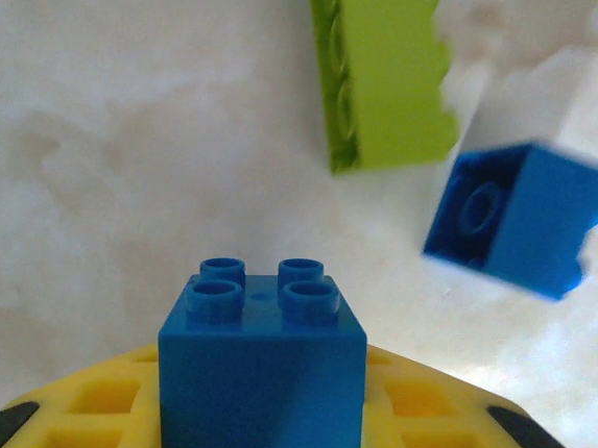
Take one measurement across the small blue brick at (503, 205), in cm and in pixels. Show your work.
Physical span ≈ 3.5 cm
Opposite edges: (447, 185), (585, 235)
Span in the image = √((585 - 447)² + (235 - 185)²) = 147 px
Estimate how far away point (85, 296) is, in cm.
11.6
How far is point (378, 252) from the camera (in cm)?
11.8
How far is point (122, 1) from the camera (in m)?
0.113
